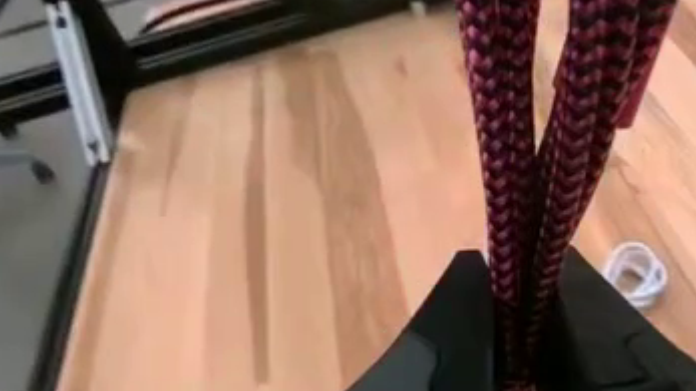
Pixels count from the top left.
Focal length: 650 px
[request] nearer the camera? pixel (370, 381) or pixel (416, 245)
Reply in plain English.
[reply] Pixel (370, 381), by the look of it.
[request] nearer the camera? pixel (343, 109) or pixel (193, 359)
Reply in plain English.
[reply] Pixel (193, 359), by the look of it.
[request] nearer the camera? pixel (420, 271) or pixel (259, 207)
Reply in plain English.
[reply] Pixel (420, 271), by the look of it.
